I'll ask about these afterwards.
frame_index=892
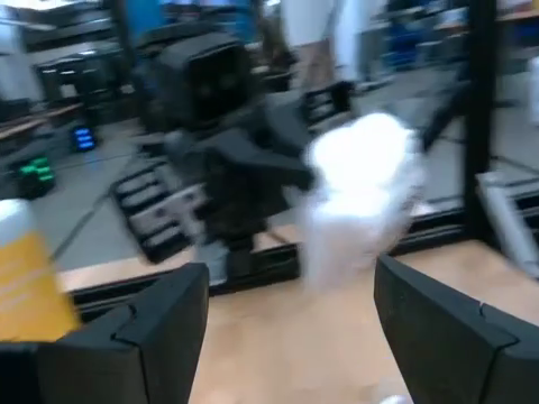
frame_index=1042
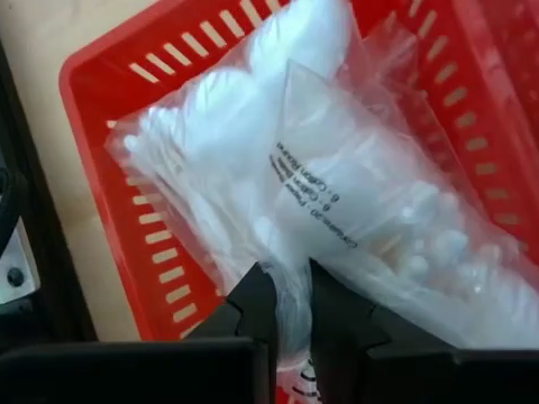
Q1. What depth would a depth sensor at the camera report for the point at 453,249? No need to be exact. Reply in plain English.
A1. The point at 453,249 sits about 8 cm away.

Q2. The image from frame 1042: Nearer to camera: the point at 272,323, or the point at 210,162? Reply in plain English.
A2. the point at 272,323

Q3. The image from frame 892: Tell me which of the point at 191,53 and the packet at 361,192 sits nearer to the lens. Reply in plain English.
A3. Going with the packet at 361,192.

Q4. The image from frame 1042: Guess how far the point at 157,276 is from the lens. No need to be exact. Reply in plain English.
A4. Depth: 12 cm.

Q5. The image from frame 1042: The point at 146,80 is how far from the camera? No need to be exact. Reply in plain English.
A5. Approximately 12 cm.

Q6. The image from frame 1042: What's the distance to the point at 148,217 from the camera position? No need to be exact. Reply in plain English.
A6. Somewhere near 12 cm.

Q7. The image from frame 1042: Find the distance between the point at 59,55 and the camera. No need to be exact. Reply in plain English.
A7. About 18 cm.

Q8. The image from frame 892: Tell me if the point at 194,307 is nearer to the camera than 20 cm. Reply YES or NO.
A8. YES

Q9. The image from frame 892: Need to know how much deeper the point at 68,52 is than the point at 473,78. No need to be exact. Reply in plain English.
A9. 456 cm behind.

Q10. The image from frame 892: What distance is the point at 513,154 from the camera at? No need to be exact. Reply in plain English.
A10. About 296 cm from the camera.

